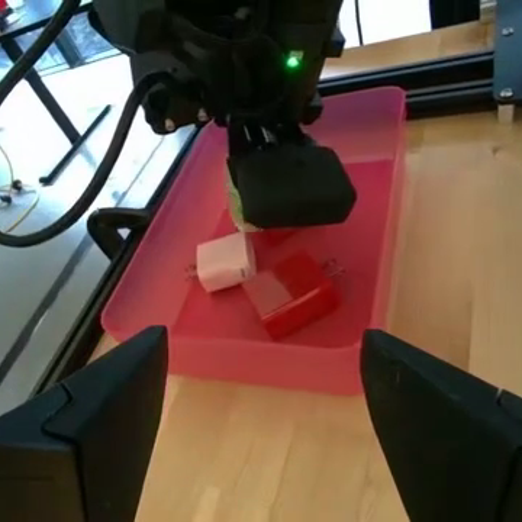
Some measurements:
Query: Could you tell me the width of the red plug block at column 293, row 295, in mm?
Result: roughly 54 mm
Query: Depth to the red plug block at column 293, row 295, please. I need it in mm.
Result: It's roughly 328 mm from the lens.
